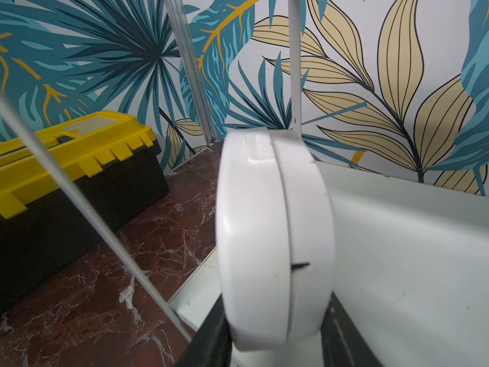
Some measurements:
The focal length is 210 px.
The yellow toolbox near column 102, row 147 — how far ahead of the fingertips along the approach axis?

Roughly 289 mm.

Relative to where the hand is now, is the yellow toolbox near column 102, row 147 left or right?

The yellow toolbox near column 102, row 147? left.

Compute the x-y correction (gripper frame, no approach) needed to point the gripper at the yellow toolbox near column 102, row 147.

The gripper should go 313 mm to the left and 26 mm down.

